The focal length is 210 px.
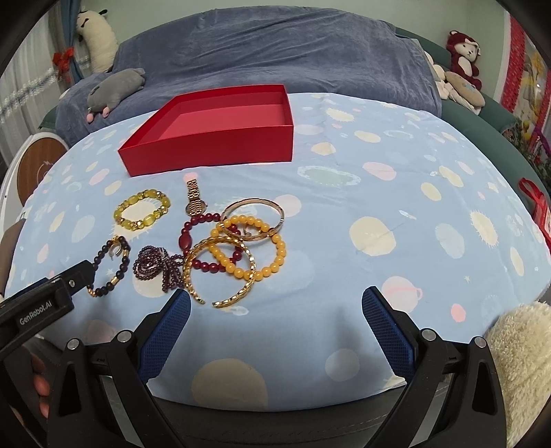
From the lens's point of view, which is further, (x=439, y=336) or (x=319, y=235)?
(x=319, y=235)

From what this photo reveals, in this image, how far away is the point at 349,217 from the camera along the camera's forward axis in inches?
7.87

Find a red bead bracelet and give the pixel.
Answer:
(186,239)

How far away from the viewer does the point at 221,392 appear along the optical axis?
0.109m

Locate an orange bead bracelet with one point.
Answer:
(271, 265)

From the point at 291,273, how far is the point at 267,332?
0.050 metres

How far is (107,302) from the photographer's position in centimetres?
14.3

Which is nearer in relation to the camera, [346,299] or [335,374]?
[335,374]

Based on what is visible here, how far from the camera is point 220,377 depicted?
0.379ft

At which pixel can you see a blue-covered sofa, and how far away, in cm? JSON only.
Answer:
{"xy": [275, 58], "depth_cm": 91.9}

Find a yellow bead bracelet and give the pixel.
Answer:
(121,214)

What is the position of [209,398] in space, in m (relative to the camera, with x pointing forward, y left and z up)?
(0.105, 0.045, -0.111)

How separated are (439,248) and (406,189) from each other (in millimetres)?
90

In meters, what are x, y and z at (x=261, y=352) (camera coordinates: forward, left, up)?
(0.127, 0.010, -0.081)

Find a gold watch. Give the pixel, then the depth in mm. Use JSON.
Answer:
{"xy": [195, 202], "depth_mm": 211}

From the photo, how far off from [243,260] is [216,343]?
0.071 m

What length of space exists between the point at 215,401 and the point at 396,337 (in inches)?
4.66

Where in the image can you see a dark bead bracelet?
(121, 273)

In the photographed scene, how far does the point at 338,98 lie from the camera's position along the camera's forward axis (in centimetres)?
45.0

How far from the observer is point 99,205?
22.4 cm

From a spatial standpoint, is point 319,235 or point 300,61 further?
point 300,61

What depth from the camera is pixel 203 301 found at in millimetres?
149

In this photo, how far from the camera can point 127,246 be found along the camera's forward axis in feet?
0.586
